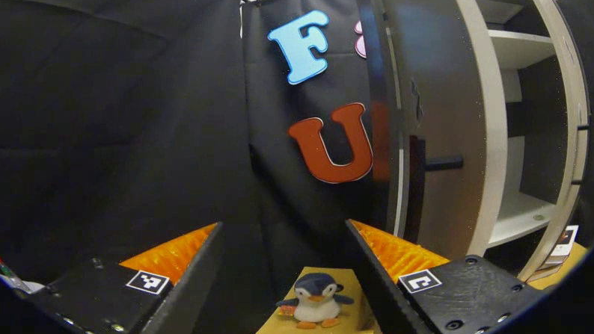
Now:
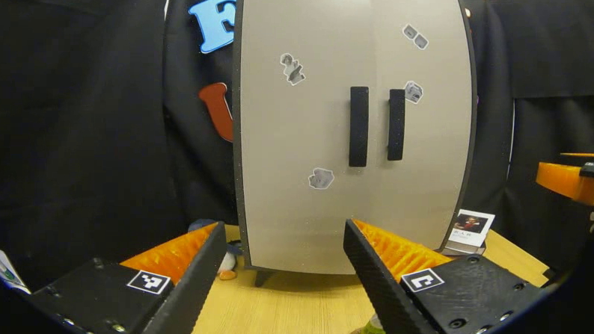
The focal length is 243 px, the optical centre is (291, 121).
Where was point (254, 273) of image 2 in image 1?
[362, 323]
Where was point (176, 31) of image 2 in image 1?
[256, 59]
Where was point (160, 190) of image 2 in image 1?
[245, 236]
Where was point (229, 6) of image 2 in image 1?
[314, 30]
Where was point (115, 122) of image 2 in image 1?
[196, 164]
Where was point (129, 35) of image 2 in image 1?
[205, 62]
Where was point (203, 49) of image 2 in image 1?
[291, 79]
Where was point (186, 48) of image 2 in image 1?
[270, 78]
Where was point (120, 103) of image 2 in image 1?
[200, 142]
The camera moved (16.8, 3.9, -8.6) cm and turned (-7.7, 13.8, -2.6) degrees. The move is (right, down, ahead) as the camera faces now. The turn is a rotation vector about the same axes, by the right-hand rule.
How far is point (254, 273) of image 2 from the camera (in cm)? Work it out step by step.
Same point in image 1: (362, 323)
Lens distortion: too large to triangulate
Estimated depth ≈ 60.3 cm
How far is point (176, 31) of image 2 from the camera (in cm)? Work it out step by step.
Same point in image 1: (256, 59)
Lens distortion: too large to triangulate
Estimated depth ≈ 90.3 cm
